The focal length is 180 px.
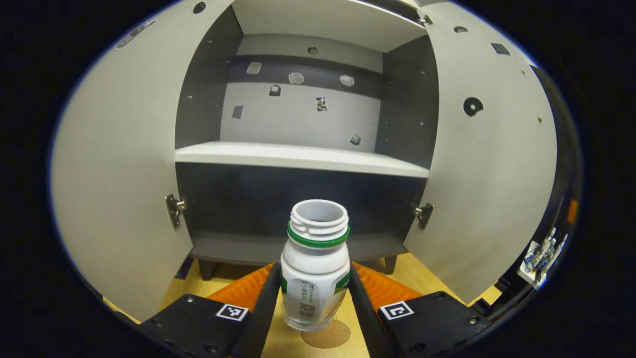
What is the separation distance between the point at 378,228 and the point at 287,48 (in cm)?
64.8

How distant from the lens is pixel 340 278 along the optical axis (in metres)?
0.101

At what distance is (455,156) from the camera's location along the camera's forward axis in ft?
0.771

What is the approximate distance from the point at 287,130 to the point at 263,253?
37.2 cm

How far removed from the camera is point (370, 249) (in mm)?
326

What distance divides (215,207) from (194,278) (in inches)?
8.57

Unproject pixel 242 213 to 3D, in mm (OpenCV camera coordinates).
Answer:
(-184, 96, 397)

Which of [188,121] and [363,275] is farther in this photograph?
[188,121]

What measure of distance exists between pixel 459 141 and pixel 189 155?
0.428 meters

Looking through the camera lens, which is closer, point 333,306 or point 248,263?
point 333,306

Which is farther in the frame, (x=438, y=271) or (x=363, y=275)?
(x=438, y=271)

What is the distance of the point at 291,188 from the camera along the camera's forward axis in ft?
1.679

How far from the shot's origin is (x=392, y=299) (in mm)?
77

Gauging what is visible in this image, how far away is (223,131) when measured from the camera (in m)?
0.445

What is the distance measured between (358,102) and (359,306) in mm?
565

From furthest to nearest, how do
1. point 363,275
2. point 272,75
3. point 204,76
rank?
point 272,75
point 204,76
point 363,275

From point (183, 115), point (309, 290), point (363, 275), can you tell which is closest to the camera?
point (309, 290)

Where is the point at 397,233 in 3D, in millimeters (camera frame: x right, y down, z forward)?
(193, 148, 376)

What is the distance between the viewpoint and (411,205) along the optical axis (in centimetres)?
34.3

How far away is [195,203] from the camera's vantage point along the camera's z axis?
0.943 ft

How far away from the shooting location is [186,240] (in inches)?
8.72

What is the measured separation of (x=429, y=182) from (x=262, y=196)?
435mm

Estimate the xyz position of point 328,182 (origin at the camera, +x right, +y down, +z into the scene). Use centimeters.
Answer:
(3.1, 1.3, 52.9)
